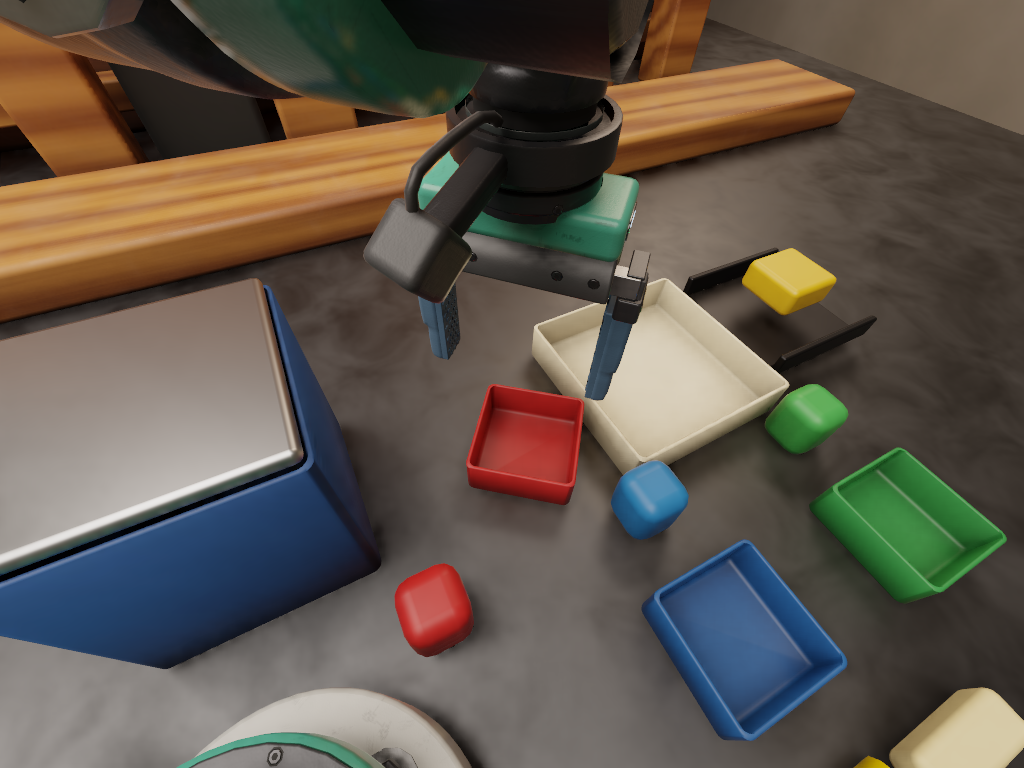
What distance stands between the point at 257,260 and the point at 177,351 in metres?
0.296

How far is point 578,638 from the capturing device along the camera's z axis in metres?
0.248

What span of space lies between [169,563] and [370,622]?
4.61 inches

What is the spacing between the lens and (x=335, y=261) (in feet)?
1.488

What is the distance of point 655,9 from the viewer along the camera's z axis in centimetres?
72.2

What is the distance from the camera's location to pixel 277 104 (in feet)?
1.747

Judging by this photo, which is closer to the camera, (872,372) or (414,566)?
(414,566)

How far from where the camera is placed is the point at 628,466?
0.978 ft

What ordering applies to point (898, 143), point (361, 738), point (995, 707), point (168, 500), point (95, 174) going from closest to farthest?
point (168, 500) < point (361, 738) < point (995, 707) < point (95, 174) < point (898, 143)

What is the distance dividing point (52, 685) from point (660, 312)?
474 mm

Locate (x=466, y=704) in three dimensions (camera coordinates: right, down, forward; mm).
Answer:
(-23, 165, 228)

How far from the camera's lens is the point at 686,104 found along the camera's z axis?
610 mm

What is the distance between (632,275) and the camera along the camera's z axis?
17.0 cm

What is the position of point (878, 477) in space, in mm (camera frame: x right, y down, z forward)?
(258, 66, 313)

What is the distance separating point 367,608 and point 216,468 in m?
0.141

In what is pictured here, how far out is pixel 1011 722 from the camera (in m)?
0.200

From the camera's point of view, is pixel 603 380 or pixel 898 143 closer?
pixel 603 380

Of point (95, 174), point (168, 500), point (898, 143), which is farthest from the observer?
point (898, 143)

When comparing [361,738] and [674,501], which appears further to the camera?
[674,501]

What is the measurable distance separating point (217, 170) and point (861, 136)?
0.885 m

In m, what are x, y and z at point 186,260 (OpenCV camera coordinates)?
(-0.302, -0.115, 0.412)

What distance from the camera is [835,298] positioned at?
1.438 ft

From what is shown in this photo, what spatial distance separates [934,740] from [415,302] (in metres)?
0.426
